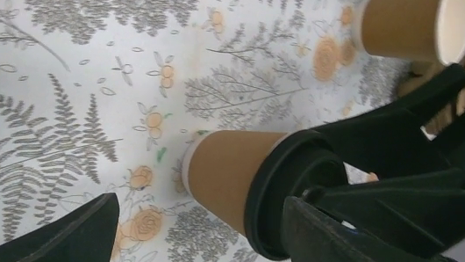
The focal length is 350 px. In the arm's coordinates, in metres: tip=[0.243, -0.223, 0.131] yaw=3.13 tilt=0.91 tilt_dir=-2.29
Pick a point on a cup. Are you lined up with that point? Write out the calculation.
Cup: pixel (421, 21)
Going straight down, the gripper lands at: (95, 157)
Error right in the image ≈ 0.282 m
Error up in the image ≈ 0.106 m
Image right, in the arm's axes = (cos(yaw), sin(yaw)) = (cos(3.13), sin(3.13)) = (-1.000, 0.012)
Image up, in the arm's axes = (-sin(yaw), cos(yaw)) = (-0.012, -1.000)
Move = error right × image right + error up × image up = 0.282 × (-1.000, 0.012) + 0.106 × (-0.012, -1.000) = (-0.283, -0.103) m
New position = tip + move = (0.243, -0.223) + (-0.283, -0.103) = (-0.040, -0.326) m
Distance to move = √((-0.283)² + (-0.103)²) = 0.301 m
Lined up (within 0.02 m)? 0.301 ≥ 0.02, so no
